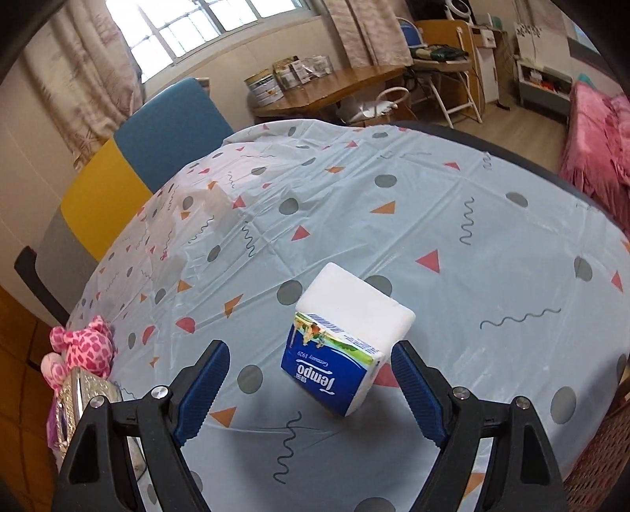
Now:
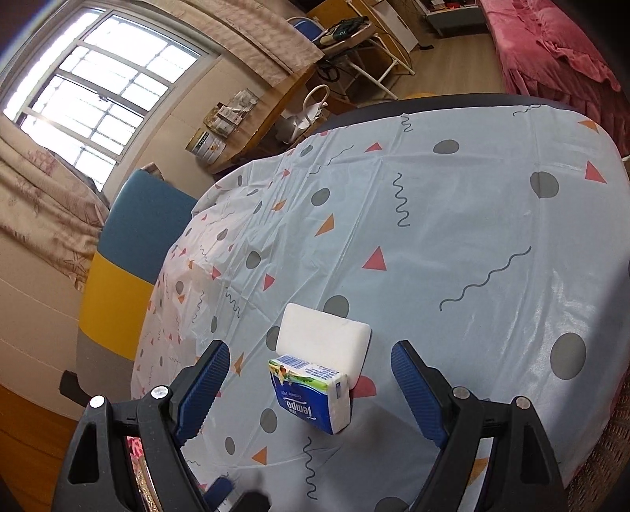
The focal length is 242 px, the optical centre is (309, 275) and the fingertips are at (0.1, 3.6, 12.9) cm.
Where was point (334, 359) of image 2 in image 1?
[373, 336]
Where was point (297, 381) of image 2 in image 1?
[333, 345]
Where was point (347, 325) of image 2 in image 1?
[397, 307]
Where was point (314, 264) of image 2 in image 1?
[362, 237]
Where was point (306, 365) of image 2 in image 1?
[343, 332]
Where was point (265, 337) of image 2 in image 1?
[277, 288]
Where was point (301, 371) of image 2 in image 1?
[340, 337]
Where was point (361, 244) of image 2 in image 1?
[419, 240]
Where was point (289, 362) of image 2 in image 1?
[322, 323]
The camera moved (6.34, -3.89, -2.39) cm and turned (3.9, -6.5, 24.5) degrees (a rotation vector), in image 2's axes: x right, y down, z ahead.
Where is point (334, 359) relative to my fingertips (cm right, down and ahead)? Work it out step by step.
In image 1: (373, 336)
Lens distortion: small
Corrected for the turn = (373, 336) rotated by (-3.9, 6.5, -24.5) degrees = (429, 316)
Disparity in x = 429 − 334 = 95 px
Pixels from centre = 429 − 309 = 120 px
Depth = (focal length × move right − pixels from centre × move ahead) / disparity = (242 × 6.34 − 120 × (-2.39)) / 95 = (1534.28 − (-286.8)) / 95 = 1821.08 / 95 = 19.2 cm
Right of the camera ≈ 2.1 cm
Down from the camera ≈ 7.0 cm
Offset = (right, down, depth) − fingertips = (2.1, 7.0, 19.2) − (0.1, 3.6, 12.9) = (2.0, 3.4, 6.3) cm
Between the fingers? no
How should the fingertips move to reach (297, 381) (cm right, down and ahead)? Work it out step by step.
In image 1: (333, 345)
Lens distortion: small
Corrected for the turn = (333, 345) rotated by (-3.9, 6.5, -24.5) degrees = (393, 342)
Disparity in x = 393 − 297 = 96 px
Pixels from centre = 393 − 309 = 84 px
Depth = (focal length × move right − pixels from centre × move ahead) / disparity = (242 × 6.34 − 84 × (-2.39)) / 96 = (1534.28 − (-200.76)) / 96 = 1735.04 / 96 = 18.1 cm
Right of the camera ≈ -0.9 cm
Down from the camera ≈ 8.4 cm
Offset = (right, down, depth) − fingertips = (-0.9, 8.4, 18.1) − (0.1, 3.6, 12.9) = (-1.0, 4.8, 5.2) cm
Between the fingers? no
